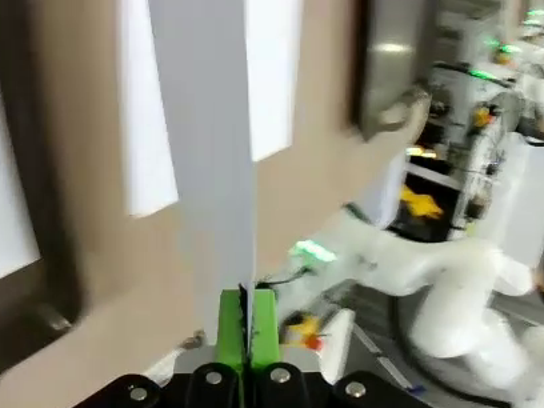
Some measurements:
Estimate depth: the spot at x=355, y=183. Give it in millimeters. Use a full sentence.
The spot at x=355, y=183 sits 759 mm from the camera.
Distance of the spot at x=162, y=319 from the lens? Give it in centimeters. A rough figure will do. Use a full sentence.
Seen from the camera, the spot at x=162, y=319 lies at a depth of 46 cm.
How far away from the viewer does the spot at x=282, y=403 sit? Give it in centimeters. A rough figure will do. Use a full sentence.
Measured from the camera, the spot at x=282, y=403 is 10 cm away.
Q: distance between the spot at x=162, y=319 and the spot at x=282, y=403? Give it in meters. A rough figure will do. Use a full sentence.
The segment joining the spot at x=162, y=319 and the spot at x=282, y=403 has a length of 0.38 m.
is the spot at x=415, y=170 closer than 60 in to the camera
no
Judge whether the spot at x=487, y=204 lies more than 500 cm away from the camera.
no
